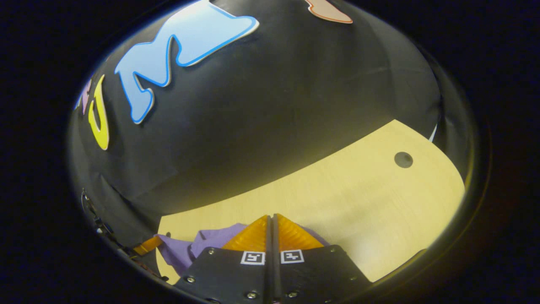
distance from camera to the surface at column 205, row 123 (centimetres)?
Answer: 23.3 centimetres
distance from camera to the surface at column 270, row 59 (centimetres)?
Answer: 17.2 centimetres
distance from camera to the surface at column 266, row 71 (centimetres)?
Answer: 18.7 centimetres
distance from camera to the surface at column 358, row 101 (centimetres)?
Answer: 25.7 centimetres
distance from camera to the surface at column 361, row 191 (centimetres)?
Answer: 22.9 centimetres
